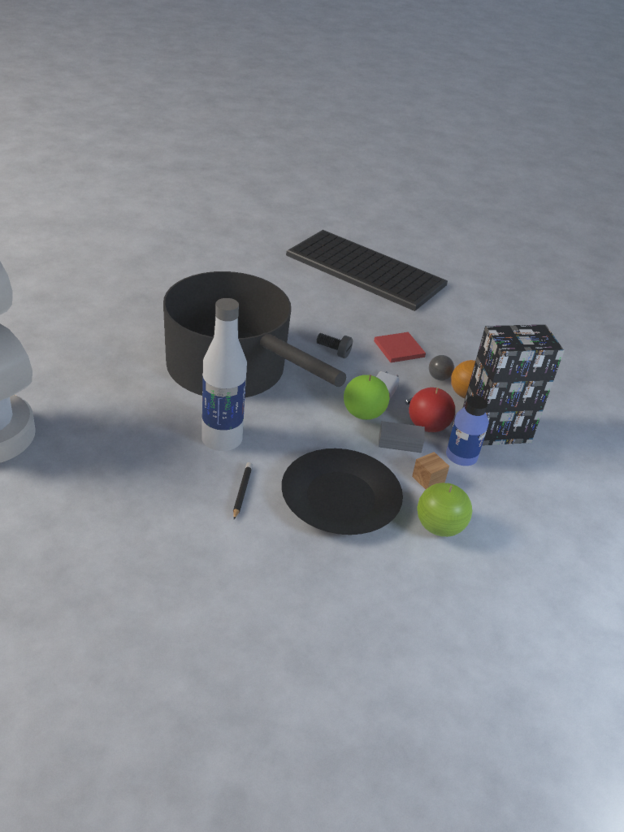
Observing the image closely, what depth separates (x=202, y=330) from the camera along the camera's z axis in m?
1.420

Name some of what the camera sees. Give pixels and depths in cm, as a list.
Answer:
- pen (242, 489): 112.6 cm
- bolt (336, 344): 139.6 cm

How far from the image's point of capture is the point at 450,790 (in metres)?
0.836

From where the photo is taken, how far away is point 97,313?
4.722 ft

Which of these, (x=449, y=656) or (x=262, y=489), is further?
(x=262, y=489)

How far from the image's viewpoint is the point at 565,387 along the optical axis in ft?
4.615

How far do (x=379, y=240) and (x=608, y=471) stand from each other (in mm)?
754

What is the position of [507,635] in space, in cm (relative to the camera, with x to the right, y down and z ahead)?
(23.6, 26.5, 99.2)

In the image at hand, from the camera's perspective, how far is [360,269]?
5.309ft

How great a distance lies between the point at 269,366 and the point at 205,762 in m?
0.625

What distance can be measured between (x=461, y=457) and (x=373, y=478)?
143mm

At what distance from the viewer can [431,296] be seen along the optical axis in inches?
62.57

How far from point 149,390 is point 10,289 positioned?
0.299 meters

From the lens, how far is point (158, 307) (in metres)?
1.472

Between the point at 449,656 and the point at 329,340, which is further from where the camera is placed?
the point at 329,340

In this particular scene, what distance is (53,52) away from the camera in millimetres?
2505

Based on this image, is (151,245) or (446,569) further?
(151,245)

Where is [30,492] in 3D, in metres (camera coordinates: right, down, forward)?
(-0.375, 0.102, 1.096)
